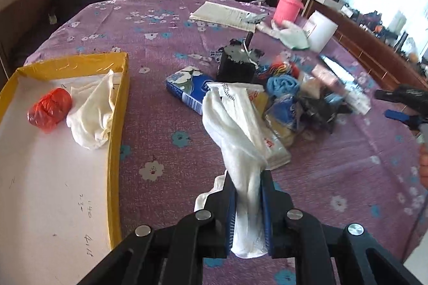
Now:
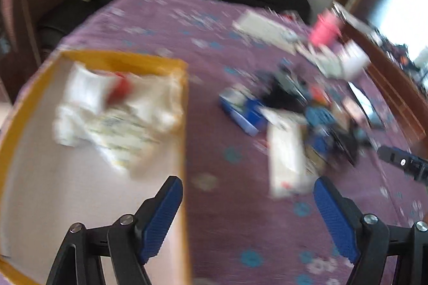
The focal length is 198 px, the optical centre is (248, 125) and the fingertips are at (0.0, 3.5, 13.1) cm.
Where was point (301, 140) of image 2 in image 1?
[254, 108]
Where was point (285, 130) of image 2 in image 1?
[230, 98]
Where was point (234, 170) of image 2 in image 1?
[182, 154]
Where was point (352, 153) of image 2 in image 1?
[328, 121]
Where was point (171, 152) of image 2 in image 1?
[108, 145]
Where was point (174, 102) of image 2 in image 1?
[113, 93]
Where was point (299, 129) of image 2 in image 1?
[247, 95]
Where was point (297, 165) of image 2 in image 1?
[249, 136]
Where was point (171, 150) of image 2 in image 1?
[108, 142]
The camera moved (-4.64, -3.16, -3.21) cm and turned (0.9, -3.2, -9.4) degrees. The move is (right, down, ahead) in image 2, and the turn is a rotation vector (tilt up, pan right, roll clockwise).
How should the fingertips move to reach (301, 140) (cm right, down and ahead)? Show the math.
Match in image 1: (254, 108)
Lens distortion: small
Without the rotation = (254, 108) rotated by (-0.9, 3.2, 9.4) degrees = (267, 113)
Shift in x = 267 - 301 = -34 px
Pixels from centre = 267 - 248 = 19 px
Depth = (focal length * move right - pixels from centre * move ahead) / shift = (198 * (-4.64) - 19 * (-3.21)) / (-34) = (-918.72 - (-60.99)) / (-34) = -857.73 / (-34) = 25.2 cm
Right of the camera: about 6.9 cm
Down from the camera: about 2.1 cm
From the fingertips = (right, down, depth) - fingertips = (6.9, 2.1, 25.2) - (0.0, 3.5, 13.1) = (6.9, -1.4, 12.1) cm
Between the fingers? no
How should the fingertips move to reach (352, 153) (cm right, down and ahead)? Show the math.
Match in image 1: (328, 121)
Lens distortion: too large to triangulate
Estimated depth: about 28.8 cm
Right of the camera: about 16.8 cm
Down from the camera: about 4.6 cm
From the fingertips = (right, down, depth) - fingertips = (16.8, 4.6, 28.8) - (0.0, 3.5, 13.1) = (16.8, 1.1, 15.7) cm
Between the fingers? no
